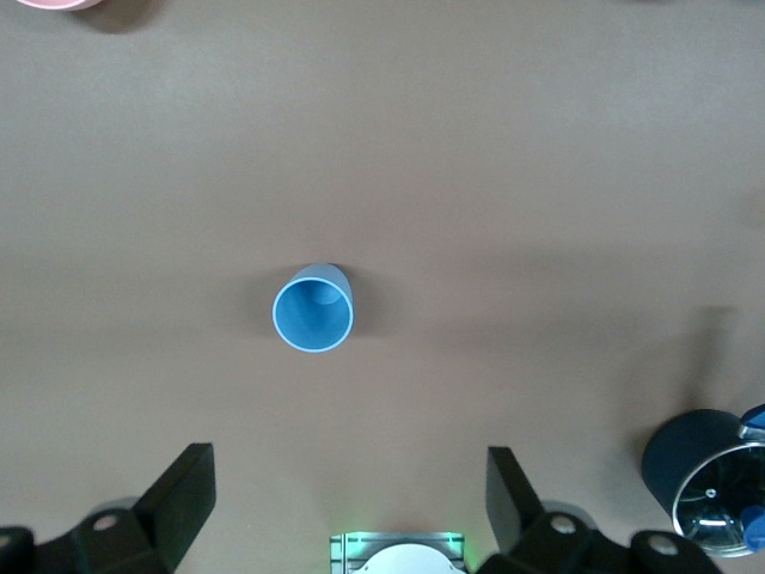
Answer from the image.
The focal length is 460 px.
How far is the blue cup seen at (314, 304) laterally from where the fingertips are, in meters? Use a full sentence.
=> The left/right gap between the gripper fingers and the blue cup seen at (314, 304) measures 0.068 meters left.
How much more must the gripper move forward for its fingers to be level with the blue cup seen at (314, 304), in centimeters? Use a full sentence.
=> The forward distance from the fingertips along the gripper's pointing direction to the blue cup seen at (314, 304) is 38.2 centimeters.
